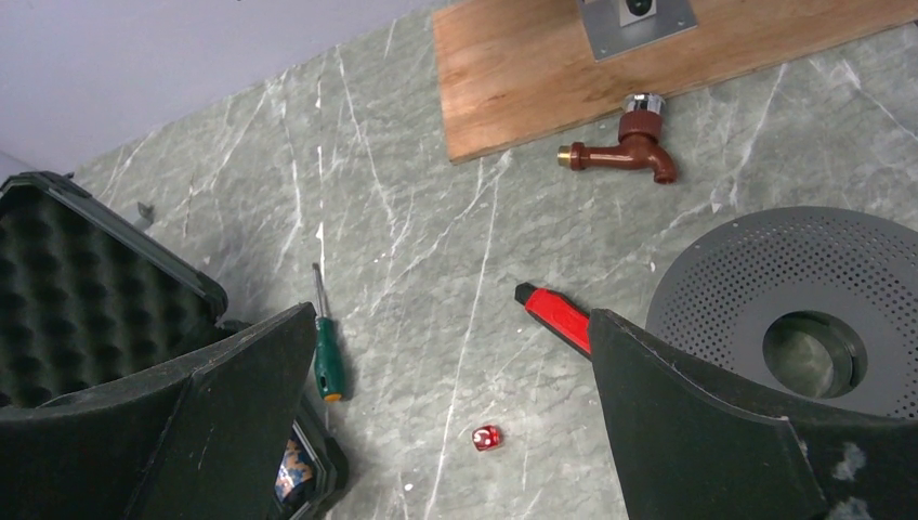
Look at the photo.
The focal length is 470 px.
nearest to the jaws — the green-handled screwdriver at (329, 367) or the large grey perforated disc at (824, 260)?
the large grey perforated disc

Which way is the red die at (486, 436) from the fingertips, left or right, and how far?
right 0.022 m

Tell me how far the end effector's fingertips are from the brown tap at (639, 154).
approx. 0.335 m

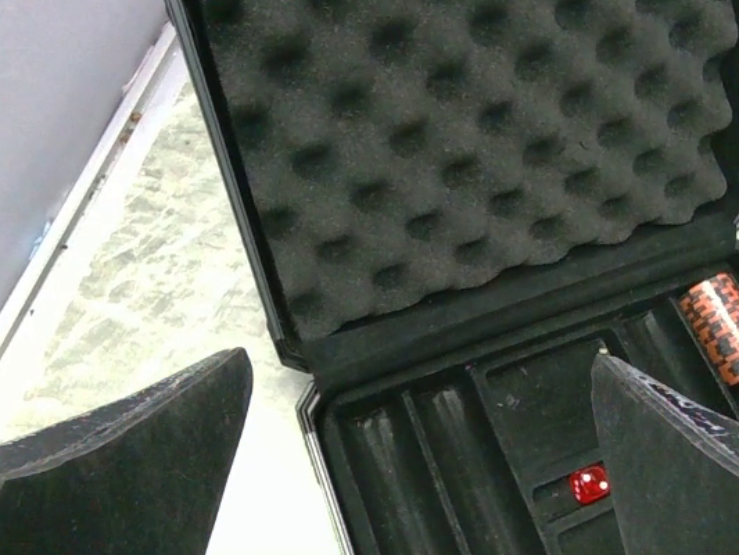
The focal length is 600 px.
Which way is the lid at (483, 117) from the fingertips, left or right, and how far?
right 0.025 m

